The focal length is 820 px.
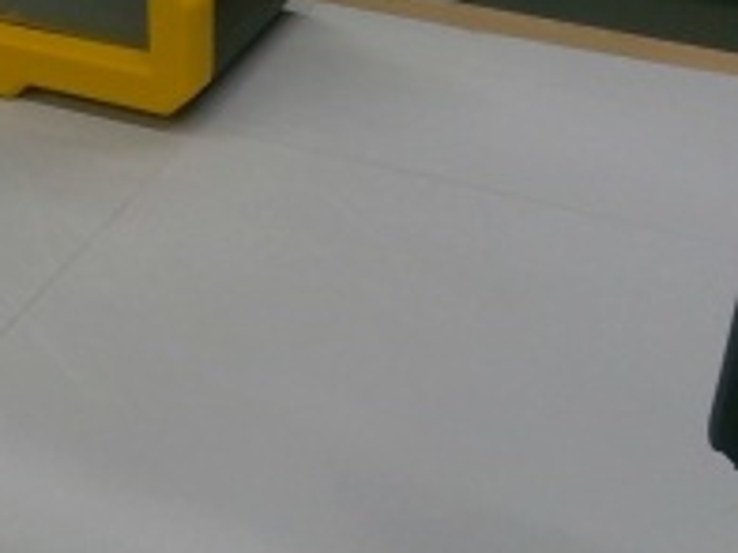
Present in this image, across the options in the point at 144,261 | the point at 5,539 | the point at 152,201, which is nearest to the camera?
the point at 5,539

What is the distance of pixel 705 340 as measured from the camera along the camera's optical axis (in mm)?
241

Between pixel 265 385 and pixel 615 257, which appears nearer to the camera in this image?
pixel 265 385

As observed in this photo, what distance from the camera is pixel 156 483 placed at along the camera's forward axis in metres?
0.173

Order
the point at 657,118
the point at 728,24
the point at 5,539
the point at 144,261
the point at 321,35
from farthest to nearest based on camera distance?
the point at 728,24
the point at 321,35
the point at 657,118
the point at 144,261
the point at 5,539

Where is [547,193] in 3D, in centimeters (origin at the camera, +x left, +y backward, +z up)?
(-6.0, -29.3, 2.9)

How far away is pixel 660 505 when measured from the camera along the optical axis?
0.193m

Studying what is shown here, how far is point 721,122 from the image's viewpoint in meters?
0.352

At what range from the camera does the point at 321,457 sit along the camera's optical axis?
188 mm

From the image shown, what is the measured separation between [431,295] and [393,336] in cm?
2.2

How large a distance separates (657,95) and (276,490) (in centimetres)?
26.2

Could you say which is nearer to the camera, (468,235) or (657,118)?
(468,235)

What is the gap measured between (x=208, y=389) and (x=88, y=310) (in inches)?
1.72

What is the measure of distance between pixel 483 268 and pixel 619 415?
6.0cm

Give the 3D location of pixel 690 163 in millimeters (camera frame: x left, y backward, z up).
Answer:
(-116, -321, 42)

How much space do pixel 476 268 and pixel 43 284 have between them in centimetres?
12.7

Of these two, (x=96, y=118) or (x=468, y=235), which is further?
(x=96, y=118)

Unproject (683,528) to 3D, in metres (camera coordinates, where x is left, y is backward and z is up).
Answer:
(-0.067, -0.189, -0.054)

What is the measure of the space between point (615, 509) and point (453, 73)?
0.221 meters

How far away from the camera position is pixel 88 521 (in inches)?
6.43

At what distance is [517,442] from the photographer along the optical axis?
201mm

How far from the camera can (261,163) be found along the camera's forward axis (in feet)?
0.933

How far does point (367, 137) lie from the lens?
30.8 centimetres
